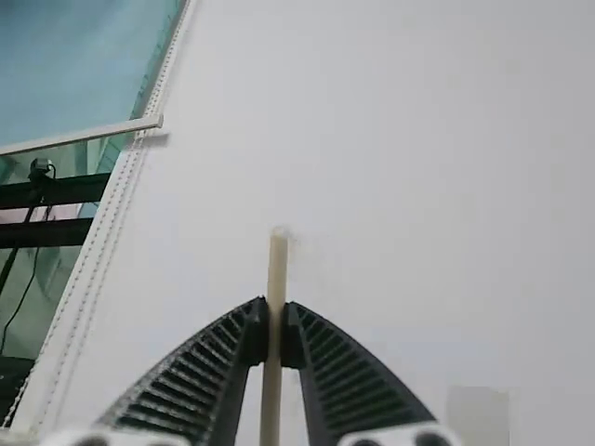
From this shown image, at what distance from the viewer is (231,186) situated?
1.989 feet

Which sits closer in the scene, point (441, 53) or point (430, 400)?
point (430, 400)

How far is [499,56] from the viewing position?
0.609 m

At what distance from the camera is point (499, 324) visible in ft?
1.414

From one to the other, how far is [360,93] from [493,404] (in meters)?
0.450

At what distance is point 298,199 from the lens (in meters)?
0.566

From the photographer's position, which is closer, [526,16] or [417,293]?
[417,293]

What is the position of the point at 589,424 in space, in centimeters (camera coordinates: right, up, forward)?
(26.1, -18.1, 36.7)

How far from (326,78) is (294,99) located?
0.064 meters

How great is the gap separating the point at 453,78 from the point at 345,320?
384mm

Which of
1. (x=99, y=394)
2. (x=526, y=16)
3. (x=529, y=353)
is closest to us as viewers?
(x=529, y=353)

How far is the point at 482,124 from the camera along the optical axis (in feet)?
1.821

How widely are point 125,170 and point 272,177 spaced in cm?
26.0

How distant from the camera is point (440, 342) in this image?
17.25 inches

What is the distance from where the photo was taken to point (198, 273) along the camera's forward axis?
1.803 ft

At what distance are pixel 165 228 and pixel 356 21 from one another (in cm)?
47.8

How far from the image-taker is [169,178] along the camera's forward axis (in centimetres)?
64.5

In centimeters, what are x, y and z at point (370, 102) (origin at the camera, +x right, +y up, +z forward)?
(11.5, 17.3, 62.9)

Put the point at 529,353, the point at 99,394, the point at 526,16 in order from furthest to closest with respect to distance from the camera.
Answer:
the point at 526,16 → the point at 99,394 → the point at 529,353

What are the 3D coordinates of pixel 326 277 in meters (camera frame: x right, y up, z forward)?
(0.040, -0.070, 0.506)

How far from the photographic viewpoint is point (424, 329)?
17.64 inches

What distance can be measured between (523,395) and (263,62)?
2.032 ft
